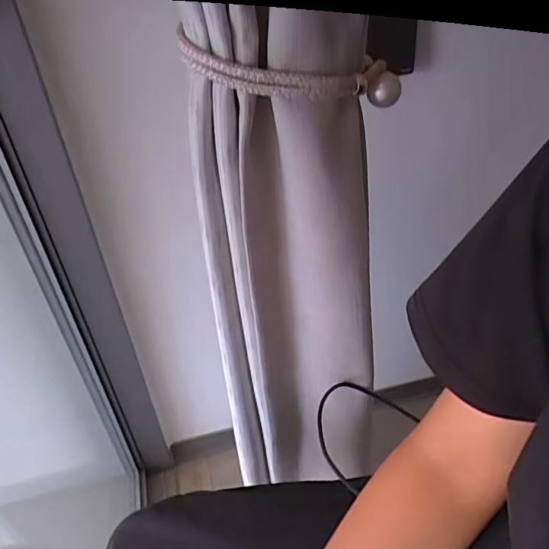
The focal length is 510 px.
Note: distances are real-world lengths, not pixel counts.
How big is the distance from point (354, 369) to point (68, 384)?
598 millimetres

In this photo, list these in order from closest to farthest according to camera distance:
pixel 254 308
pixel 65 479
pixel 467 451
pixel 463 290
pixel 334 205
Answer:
pixel 463 290, pixel 467 451, pixel 334 205, pixel 254 308, pixel 65 479

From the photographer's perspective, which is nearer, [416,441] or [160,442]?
[416,441]

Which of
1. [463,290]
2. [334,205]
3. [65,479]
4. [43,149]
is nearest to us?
[463,290]

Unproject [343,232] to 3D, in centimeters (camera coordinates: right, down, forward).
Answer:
(7.5, -4.6, 55.6)

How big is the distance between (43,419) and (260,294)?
676 millimetres

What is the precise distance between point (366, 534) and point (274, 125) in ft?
1.12

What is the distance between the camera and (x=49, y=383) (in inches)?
38.14

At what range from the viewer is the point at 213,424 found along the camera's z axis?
115.5cm

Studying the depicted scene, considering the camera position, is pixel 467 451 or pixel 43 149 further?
pixel 43 149

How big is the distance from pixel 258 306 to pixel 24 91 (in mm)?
371

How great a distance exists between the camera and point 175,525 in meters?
0.53

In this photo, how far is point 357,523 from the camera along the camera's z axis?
0.40m

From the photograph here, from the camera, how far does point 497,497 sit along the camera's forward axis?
1.211ft

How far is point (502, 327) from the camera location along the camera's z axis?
272 millimetres

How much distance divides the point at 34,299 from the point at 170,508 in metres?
0.45

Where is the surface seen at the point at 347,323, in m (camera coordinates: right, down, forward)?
(0.087, 0.059, 0.616)

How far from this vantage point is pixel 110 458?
3.526 feet

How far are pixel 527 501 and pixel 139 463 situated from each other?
98.4 centimetres

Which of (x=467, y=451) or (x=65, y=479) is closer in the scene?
(x=467, y=451)

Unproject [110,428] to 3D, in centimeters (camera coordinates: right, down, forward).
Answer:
(-33.5, 31.3, 104.5)

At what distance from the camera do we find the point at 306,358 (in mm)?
637

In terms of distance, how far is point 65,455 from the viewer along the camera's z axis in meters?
1.06
